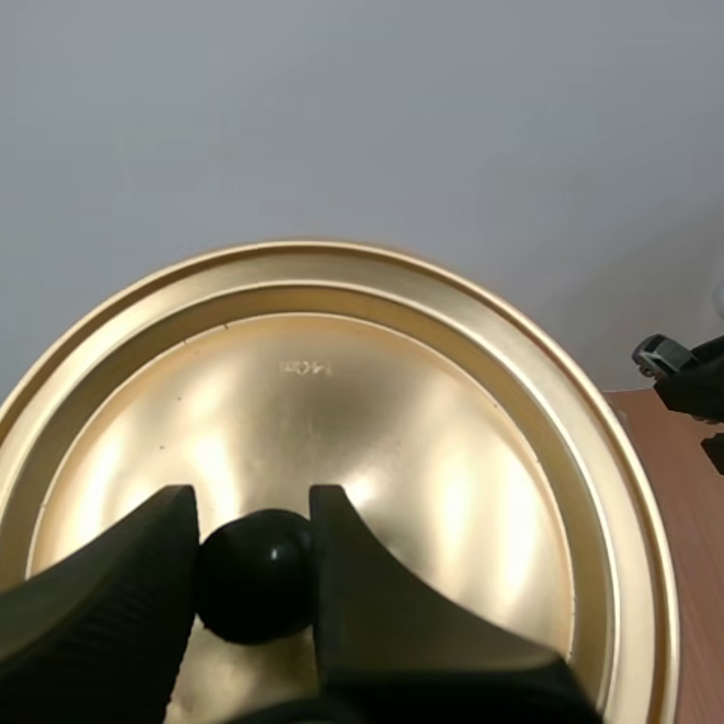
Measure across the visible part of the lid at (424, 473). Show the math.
Actual size ≈ 14.9 cm
Edge pixels: (0, 409), (655, 509)
Size in the image = √((655 − 0)² + (509 − 409)²) = 663 px
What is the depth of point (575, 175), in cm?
37.8
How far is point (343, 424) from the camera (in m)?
0.15
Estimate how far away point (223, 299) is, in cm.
15.1
